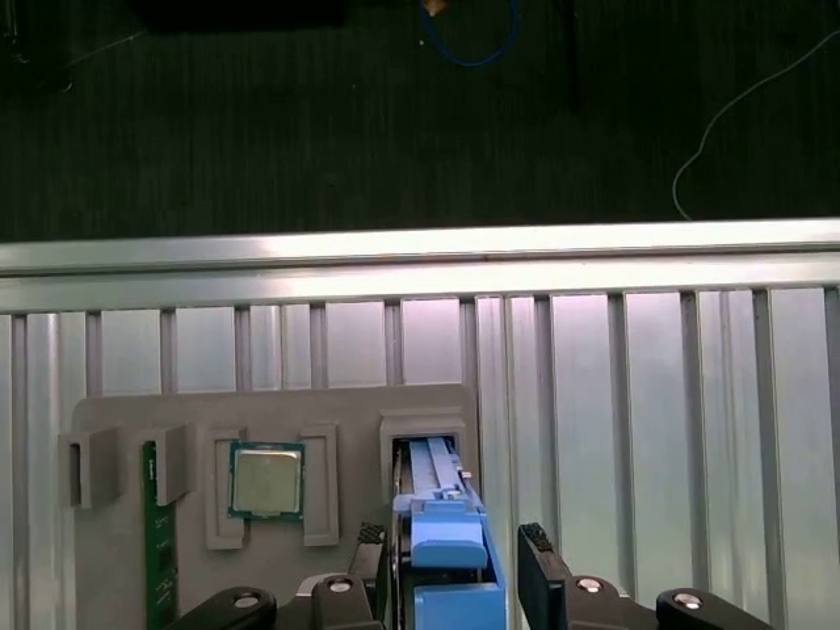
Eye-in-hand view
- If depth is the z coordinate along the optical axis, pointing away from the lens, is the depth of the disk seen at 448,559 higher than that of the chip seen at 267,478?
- no
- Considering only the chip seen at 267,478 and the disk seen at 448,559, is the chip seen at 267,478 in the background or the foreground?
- the background
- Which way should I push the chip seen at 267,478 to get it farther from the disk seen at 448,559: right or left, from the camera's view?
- left
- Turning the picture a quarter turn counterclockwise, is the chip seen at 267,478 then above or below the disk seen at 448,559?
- below
